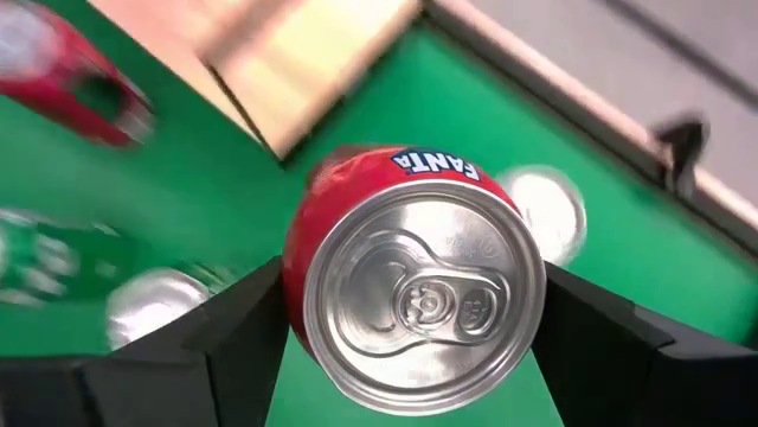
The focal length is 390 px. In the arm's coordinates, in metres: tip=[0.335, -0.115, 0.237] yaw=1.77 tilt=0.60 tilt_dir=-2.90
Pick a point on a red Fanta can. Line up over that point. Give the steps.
Red Fanta can: pixel (409, 274)
Going straight down, the gripper lands at: (415, 276)
Offset right in the picture ≈ -0.003 m
Offset up in the picture ≈ -0.001 m
Picture right, in the arm's axes = (cos(yaw), sin(yaw)) = (cos(1.77), sin(1.77)) = (-0.198, 0.980)
Picture up, in the arm's axes = (-sin(yaw), cos(yaw)) = (-0.980, -0.198)
Move = offset right × picture right + offset up × picture up = -0.003 × (-0.198, 0.980) + (-0.001) × (-0.980, -0.198) = (0.002, -0.003) m
New position = tip + move = (0.335, -0.115) + (0.002, -0.003) = (0.337, -0.118) m
Distance to move = √(0.002² + (-0.003)²) = 0.004 m
Lined up before moving (within 0.02 m)? 0.004 < 0.02, so yes
